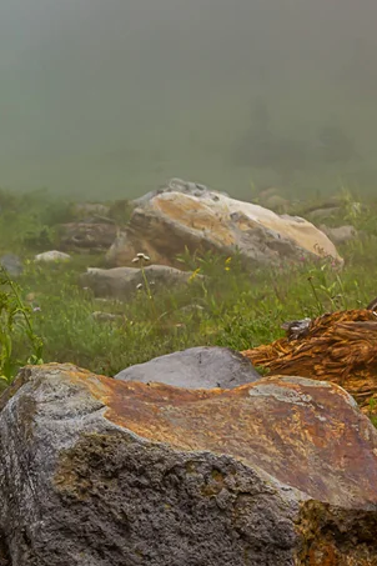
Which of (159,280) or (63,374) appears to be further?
(159,280)

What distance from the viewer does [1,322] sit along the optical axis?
24.3ft

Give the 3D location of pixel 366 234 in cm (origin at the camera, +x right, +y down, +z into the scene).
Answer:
(487, -134, 2178)

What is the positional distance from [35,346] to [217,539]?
485 centimetres

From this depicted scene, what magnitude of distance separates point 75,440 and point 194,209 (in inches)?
636

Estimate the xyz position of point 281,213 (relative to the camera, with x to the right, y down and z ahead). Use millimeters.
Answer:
(3399, -2557, 28970)

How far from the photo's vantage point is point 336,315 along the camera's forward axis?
7979 mm

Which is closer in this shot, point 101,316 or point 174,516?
point 174,516

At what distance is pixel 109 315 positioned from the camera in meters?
12.9

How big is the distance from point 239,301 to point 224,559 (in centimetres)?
937

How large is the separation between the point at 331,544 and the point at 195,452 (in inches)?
24.0

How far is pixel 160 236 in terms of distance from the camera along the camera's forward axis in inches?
734

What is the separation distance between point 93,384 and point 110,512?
670 millimetres

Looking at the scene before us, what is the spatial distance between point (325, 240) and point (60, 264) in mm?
7026

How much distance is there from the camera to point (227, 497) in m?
2.81

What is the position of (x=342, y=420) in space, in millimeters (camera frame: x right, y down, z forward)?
(670, 597, 3459)

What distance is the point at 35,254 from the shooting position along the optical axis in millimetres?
23422

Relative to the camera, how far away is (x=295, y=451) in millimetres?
3194

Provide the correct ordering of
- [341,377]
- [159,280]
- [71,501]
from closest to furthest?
[71,501], [341,377], [159,280]

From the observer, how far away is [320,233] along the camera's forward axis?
67.7 feet

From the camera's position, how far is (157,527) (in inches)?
110

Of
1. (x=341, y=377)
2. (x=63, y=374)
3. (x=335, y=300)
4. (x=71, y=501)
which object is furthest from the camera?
(x=335, y=300)

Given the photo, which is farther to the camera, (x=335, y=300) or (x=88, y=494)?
(x=335, y=300)
